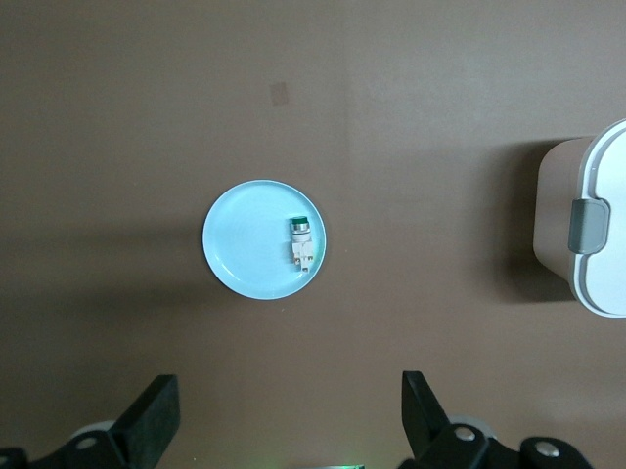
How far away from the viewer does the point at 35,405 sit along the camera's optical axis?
25.21 inches

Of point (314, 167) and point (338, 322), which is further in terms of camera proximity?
point (338, 322)

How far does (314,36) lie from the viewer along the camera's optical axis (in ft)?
1.722

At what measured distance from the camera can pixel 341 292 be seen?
0.607 m

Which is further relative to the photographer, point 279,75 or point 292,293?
point 292,293

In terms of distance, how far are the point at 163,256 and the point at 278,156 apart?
23.6cm

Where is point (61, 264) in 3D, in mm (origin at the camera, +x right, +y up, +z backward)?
(-399, -40, -588)

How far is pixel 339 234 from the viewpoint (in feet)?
1.923

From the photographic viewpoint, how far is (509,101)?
547mm

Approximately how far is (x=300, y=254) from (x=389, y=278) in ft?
0.503

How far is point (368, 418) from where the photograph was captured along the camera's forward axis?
2.155 feet

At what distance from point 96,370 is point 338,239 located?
18.14 inches

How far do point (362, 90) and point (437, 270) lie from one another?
298 millimetres

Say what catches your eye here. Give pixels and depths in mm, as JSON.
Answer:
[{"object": "component", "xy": [299, 241], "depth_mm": 555}, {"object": "box", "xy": [587, 229], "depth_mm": 435}]

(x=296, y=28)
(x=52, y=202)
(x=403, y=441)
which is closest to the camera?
(x=296, y=28)

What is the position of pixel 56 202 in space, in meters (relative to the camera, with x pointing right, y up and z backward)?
(-0.393, 0.054, -0.568)

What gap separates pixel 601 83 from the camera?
544mm

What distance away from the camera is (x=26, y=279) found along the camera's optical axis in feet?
1.943
